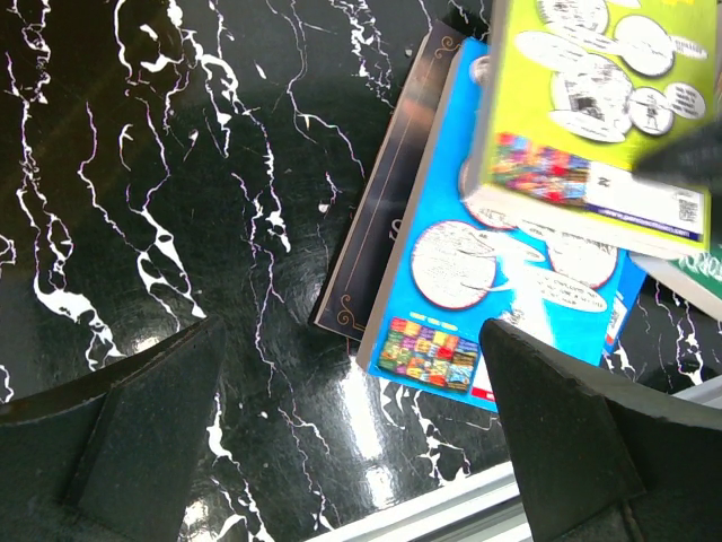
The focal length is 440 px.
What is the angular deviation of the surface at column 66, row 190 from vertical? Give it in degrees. ~90 deg.
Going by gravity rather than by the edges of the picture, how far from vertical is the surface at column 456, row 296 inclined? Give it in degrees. ~88 deg.
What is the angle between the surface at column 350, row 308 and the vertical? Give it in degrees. ~85 deg.
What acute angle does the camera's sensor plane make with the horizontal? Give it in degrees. ~13 deg.
